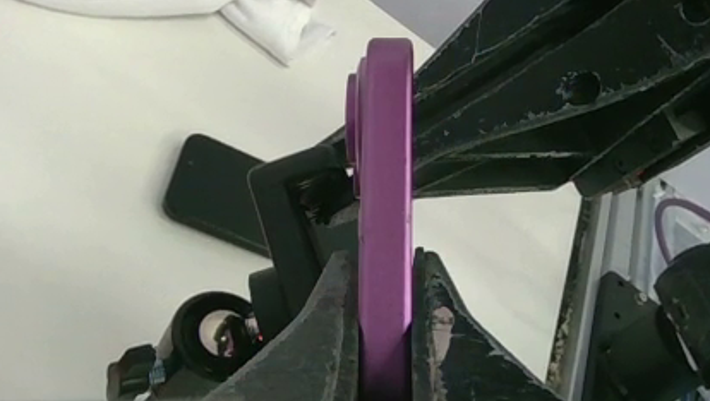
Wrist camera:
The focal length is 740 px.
pixel (192, 283) range from camera ... 435 mm
more distant of pixel (568, 203) / pixel (669, 146) ... pixel (568, 203)
pixel (633, 48) camera depth ... 160 mm
pixel (671, 125) range from camera ... 188 mm
lens-to-pixel (379, 206) distance ... 104 mm
camera-to-pixel (633, 268) distance ... 642 mm
